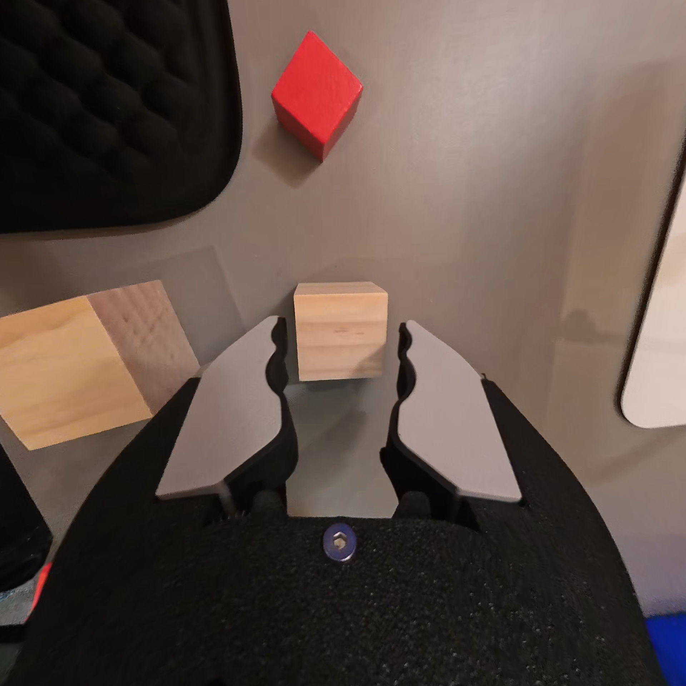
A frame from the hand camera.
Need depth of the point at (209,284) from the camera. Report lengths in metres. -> ~0.148 m.
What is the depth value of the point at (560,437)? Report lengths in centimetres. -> ~20.1 cm.
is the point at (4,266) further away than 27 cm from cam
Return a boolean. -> False
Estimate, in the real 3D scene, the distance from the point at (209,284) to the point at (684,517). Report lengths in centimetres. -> ~40.4 cm.
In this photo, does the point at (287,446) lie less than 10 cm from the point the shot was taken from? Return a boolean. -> True
